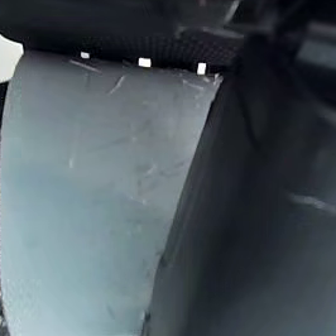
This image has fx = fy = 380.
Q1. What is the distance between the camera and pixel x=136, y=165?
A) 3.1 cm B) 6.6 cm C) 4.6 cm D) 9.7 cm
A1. D

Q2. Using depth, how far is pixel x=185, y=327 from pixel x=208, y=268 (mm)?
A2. 14 mm

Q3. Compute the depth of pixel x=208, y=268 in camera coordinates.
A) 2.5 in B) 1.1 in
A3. A

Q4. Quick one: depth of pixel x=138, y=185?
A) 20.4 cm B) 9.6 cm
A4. B

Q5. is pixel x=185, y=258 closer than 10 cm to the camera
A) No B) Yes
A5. B

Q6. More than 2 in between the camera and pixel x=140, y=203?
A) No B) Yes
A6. B

